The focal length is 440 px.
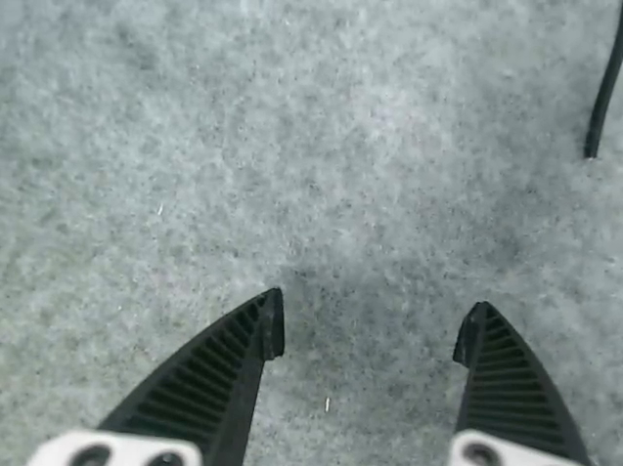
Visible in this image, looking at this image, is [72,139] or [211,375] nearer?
[211,375]

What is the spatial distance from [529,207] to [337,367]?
0.079m

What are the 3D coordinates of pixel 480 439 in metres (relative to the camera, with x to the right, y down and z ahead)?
(0.028, 0.035, 0.074)

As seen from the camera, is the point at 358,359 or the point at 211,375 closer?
the point at 211,375

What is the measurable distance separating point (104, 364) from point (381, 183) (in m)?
0.098

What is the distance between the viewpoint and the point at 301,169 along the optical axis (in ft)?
0.434

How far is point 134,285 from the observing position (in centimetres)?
13.0

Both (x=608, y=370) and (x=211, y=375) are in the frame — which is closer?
(x=211, y=375)

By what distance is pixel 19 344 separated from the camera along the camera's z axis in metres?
0.127

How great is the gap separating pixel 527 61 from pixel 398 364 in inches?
4.06

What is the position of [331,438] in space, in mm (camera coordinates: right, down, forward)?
(6, 63, 136)

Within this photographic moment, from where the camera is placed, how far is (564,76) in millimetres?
138

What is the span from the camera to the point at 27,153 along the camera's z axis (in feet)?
0.412

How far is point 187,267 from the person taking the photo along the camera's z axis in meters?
0.131

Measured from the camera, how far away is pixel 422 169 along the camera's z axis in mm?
135

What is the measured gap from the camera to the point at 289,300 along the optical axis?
0.133 m

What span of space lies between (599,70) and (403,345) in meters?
0.107

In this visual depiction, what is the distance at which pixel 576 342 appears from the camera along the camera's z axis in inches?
5.57

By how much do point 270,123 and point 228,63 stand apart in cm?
2.1

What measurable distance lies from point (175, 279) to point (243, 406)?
0.049m

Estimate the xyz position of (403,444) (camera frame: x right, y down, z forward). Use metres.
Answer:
(0.029, 0.066, 0.138)
